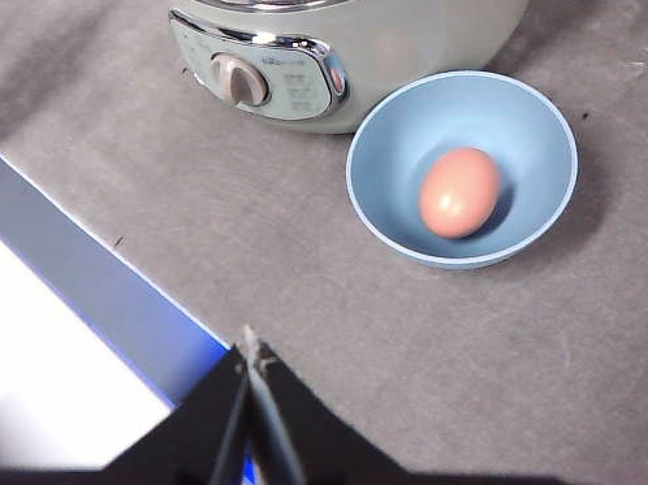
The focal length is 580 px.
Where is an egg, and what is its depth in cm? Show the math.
Pixel: (461, 191)
Endpoints: (436, 234), (482, 153)
Size in pixels = √((482 − 436)² + (234 − 153)²) = 93 px
Physical size ≈ 5.4 cm
Depth = focal length × physical size / size in pixels = 580 × 5.4 / 93 = 33.7 cm
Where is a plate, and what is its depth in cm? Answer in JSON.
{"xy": [384, 200], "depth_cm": 37.1}
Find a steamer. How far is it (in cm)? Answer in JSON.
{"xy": [397, 31], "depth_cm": 31.5}
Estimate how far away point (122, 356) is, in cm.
41.5
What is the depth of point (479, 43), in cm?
35.3
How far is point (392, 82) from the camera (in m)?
0.35
